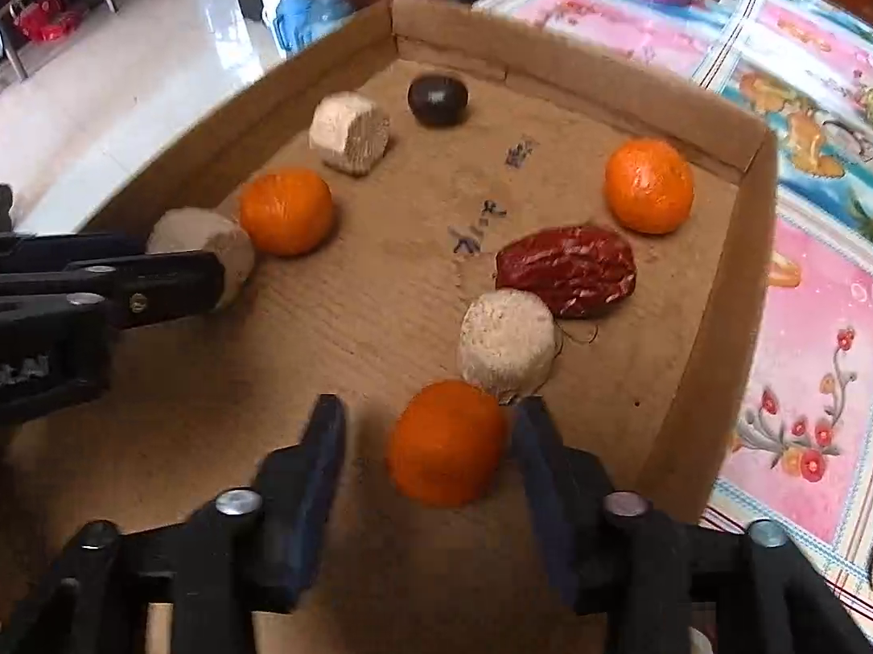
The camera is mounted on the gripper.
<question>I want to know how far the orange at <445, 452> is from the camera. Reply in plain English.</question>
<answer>Along the camera's viewing axis, the orange at <445, 452> is 10.5 cm out.</answer>
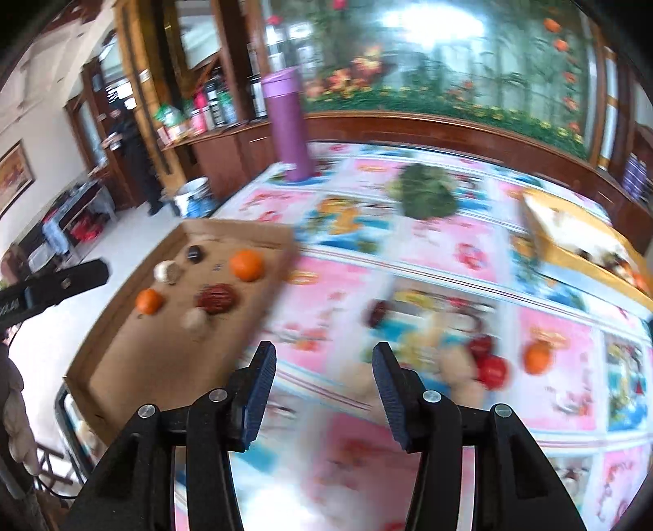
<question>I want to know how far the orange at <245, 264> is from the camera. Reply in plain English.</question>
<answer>Along the camera's viewing axis, the orange at <245, 264> is 26.0 cm out.</answer>
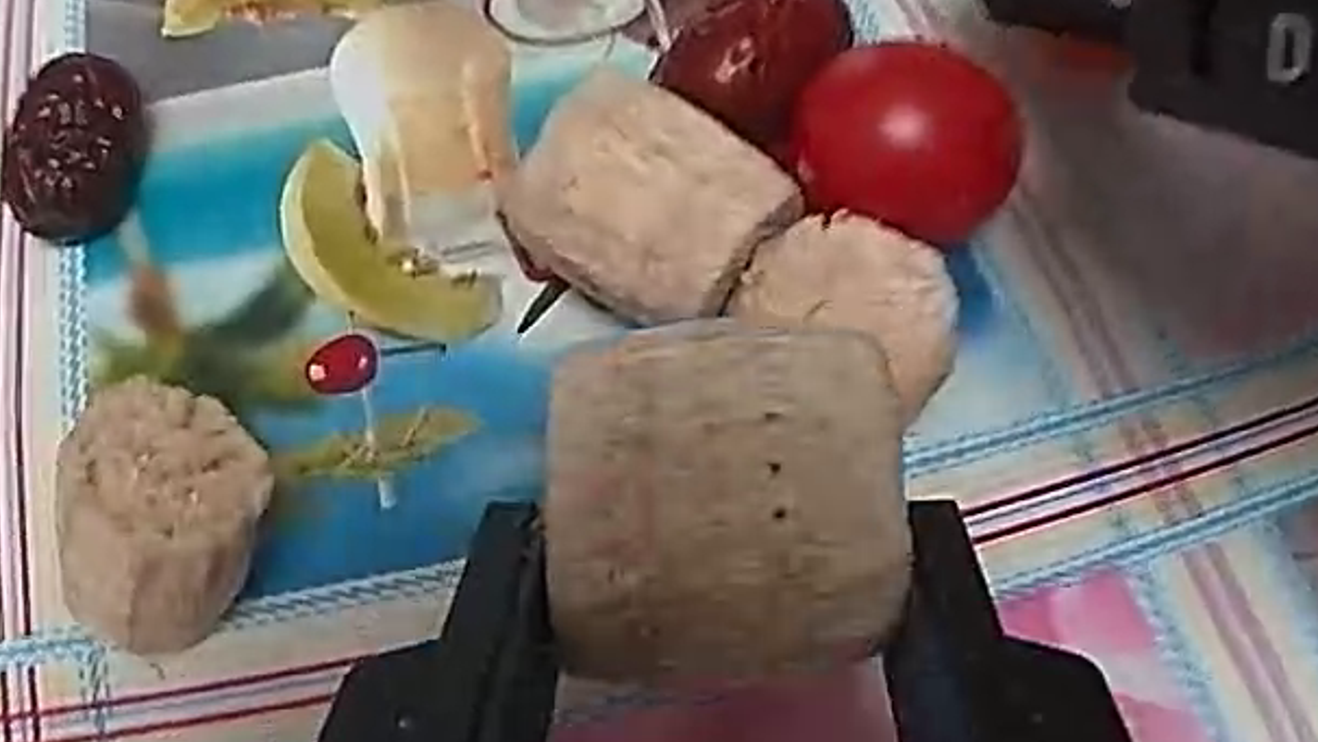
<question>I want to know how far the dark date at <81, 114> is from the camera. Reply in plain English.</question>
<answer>Along the camera's viewing axis, the dark date at <81, 114> is 17.1 cm out.</answer>
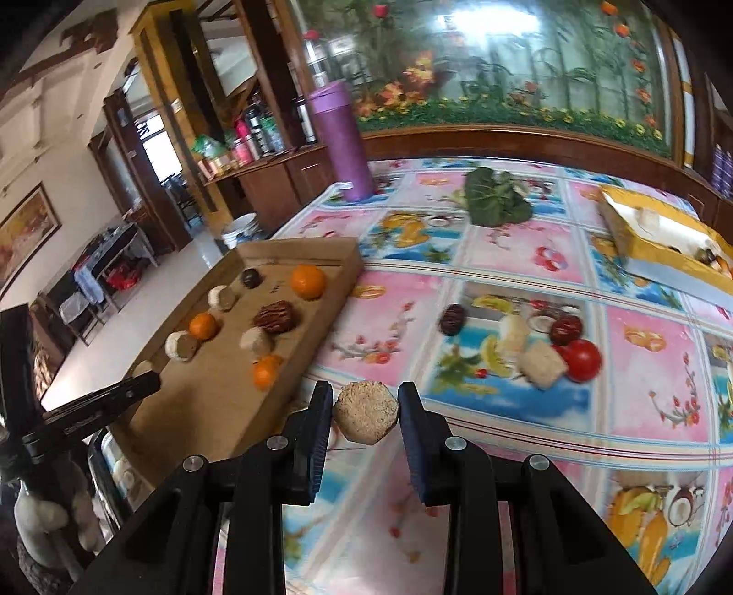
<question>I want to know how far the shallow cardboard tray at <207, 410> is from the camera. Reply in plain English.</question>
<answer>Along the camera's viewing axis, the shallow cardboard tray at <207, 410> is 21.9 cm out.</answer>
